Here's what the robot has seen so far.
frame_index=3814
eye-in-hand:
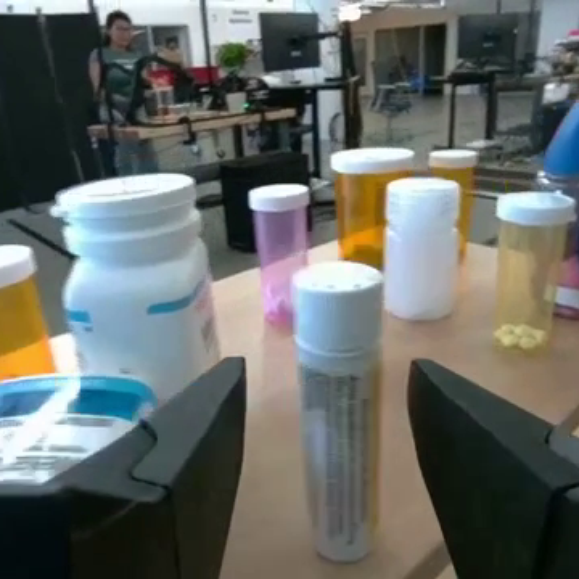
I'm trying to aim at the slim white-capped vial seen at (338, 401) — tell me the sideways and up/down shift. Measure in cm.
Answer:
Right 0.0 cm and down 0.4 cm.
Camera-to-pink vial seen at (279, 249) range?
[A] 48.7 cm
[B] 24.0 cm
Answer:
B
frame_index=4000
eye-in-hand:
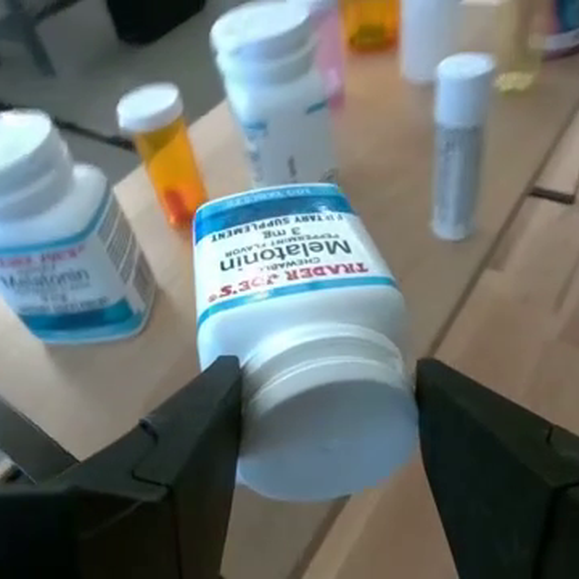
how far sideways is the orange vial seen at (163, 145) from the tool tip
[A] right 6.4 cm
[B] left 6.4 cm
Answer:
B
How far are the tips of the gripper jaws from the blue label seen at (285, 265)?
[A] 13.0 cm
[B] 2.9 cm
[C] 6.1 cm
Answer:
B
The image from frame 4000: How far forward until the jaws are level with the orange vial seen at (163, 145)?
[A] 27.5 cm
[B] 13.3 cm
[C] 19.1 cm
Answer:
B
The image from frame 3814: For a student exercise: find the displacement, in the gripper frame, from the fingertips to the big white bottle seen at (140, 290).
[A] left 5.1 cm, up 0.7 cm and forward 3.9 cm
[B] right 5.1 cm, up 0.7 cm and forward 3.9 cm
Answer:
A
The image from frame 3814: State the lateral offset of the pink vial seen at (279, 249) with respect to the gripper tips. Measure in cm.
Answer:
Left 1.6 cm.
